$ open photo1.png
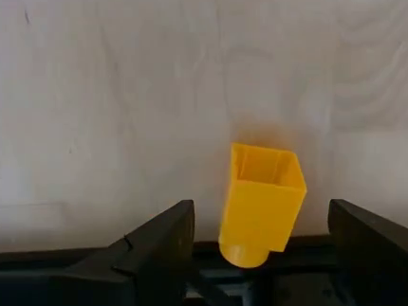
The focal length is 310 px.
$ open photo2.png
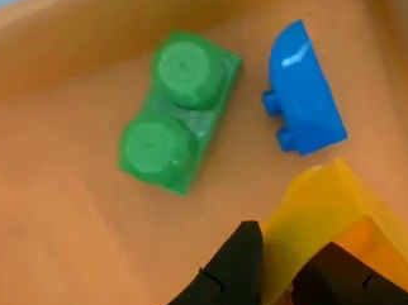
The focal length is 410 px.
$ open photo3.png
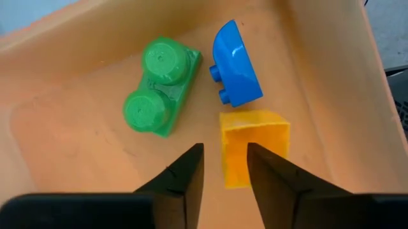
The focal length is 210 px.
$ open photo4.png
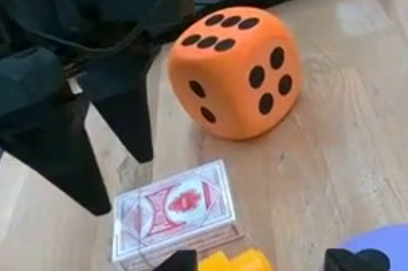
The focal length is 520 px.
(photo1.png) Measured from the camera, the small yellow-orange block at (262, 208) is 11.8 centimeters away.
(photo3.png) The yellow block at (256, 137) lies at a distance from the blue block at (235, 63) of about 4.5 centimeters.
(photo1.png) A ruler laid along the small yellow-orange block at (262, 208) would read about 5.2 centimeters.
